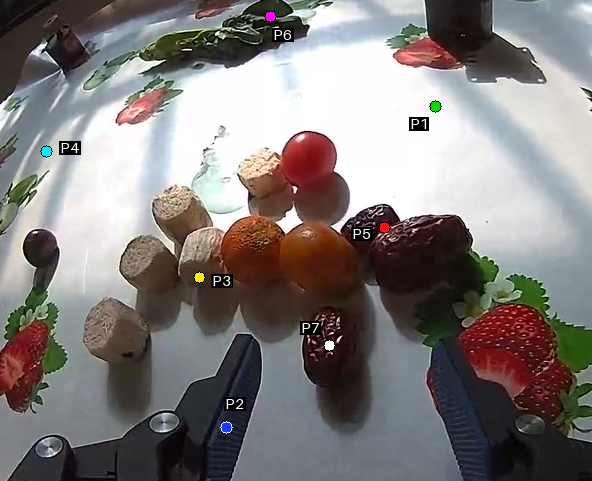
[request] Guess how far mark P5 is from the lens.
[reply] 172 mm
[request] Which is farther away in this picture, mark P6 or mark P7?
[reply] mark P6
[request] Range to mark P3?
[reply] 189 mm
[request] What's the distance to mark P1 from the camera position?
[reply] 239 mm
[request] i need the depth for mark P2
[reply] 87 mm
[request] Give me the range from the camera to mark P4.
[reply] 373 mm
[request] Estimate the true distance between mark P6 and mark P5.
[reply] 309 mm
